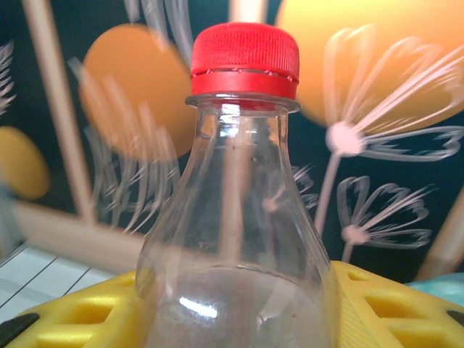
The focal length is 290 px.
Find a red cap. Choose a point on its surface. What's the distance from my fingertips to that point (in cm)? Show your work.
Where the fingertips would meet: pixel (238, 282), depth: about 9.3 cm
Red cap: pixel (229, 50), depth: about 7.1 cm
Ahead = object depth - fingertip depth = 7.1 - 9.3 = -2.2 cm
Right of the fingertips: about -0.3 cm
Down from the fingertips: about -6.6 cm
Distance = sqrt(ahead^2 + right^2 + down^2) = sqrt((-2.2)^2 + (-0.3)^2 + (-6.6)^2) = 7.0 cm
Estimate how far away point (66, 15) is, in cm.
44.8
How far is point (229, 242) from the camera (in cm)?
6.9
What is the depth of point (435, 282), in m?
0.328
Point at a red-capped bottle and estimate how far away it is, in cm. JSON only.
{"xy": [234, 275], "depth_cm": 6.6}
